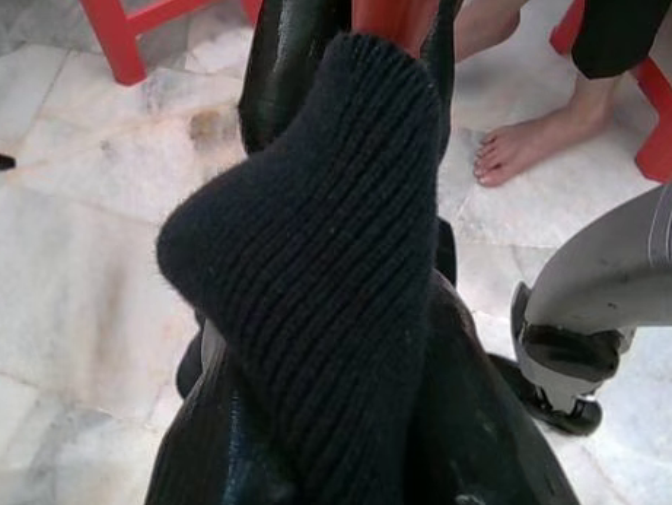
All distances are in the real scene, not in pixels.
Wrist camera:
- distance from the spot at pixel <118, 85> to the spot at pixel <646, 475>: 1.073 m.
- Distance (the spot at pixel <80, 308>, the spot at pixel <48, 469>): 0.255 m.
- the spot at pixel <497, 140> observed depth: 0.989 m.
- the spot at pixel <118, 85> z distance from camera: 1.114 m.
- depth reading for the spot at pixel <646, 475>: 0.794 m.
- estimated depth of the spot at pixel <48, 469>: 0.864 m.
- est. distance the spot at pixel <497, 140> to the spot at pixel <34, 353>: 0.835 m.
